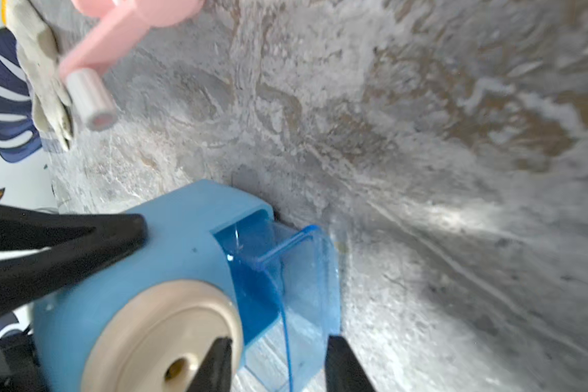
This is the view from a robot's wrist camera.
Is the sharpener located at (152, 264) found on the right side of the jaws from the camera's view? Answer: No
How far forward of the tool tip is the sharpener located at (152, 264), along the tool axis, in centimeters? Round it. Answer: The fingertips would come level with the sharpener located at (152, 264) after a forward move of 2 cm.
